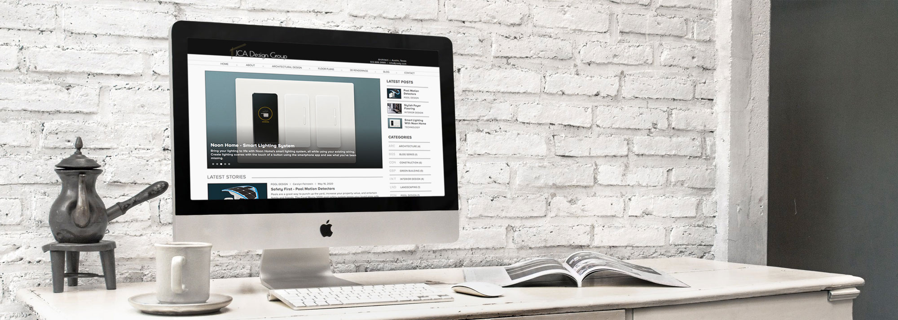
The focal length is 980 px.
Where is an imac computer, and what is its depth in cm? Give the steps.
Location: (310, 143)
Endpoints: (172, 129), (455, 159)
Size in the image = √((455 - 172)² + (159 - 129)²) = 285 px
True size ≈ 48.4 cm
Depth = focal length × true size / size in the image = 980 × 48.4 / 285 = 166.4 cm
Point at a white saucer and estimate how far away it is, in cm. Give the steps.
Location: (176, 308)
Endpoints: (127, 301), (229, 304)
Size in the image = √((229 - 127)² + (304 - 301)²) = 102 px
True size ≈ 14.6 cm
Depth = focal length × true size / size in the image = 980 × 14.6 / 102 = 140.3 cm
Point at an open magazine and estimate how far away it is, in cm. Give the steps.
Location: (566, 268)
Endpoints: (464, 270), (687, 285)
Size in the image = √((687 - 464)² + (285 - 270)²) = 224 px
True size ≈ 40.4 cm
Depth = focal length × true size / size in the image = 980 × 40.4 / 224 = 176.8 cm
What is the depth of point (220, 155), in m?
1.607
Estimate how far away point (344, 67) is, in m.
1.702
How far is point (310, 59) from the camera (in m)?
1.684
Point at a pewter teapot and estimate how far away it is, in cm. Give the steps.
Location: (86, 201)
Endpoints: (49, 216), (165, 181)
Size in the image = √((165 - 49)² + (216 - 181)²) = 121 px
True size ≈ 20.5 cm
Depth = focal length × true size / size in the image = 980 × 20.5 / 121 = 166.0 cm
